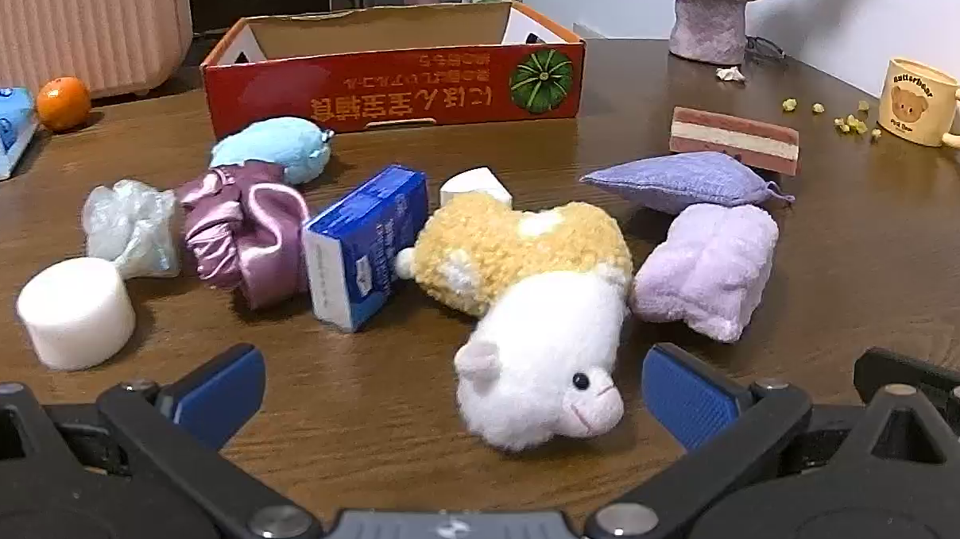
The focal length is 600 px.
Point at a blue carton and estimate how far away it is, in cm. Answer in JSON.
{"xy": [363, 244], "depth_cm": 26.7}
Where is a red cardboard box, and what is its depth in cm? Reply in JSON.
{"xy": [391, 70], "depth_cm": 47.8}
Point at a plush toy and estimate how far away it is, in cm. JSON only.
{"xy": [538, 308], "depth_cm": 22.1}
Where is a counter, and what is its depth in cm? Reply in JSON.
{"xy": [856, 181], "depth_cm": 42.7}
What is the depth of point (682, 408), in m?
0.117
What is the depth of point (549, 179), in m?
0.423
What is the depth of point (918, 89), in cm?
48.8
